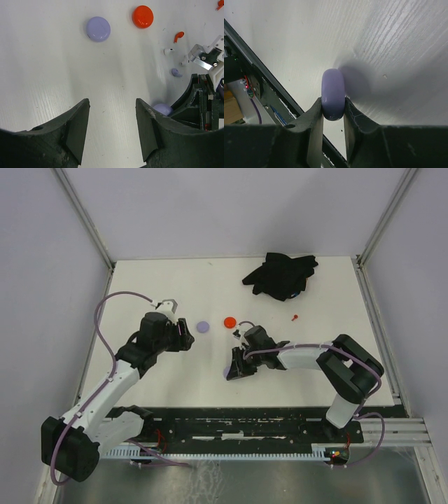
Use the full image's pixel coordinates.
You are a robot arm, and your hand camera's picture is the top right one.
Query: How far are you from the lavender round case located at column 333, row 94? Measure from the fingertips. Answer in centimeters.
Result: 3.9 cm.
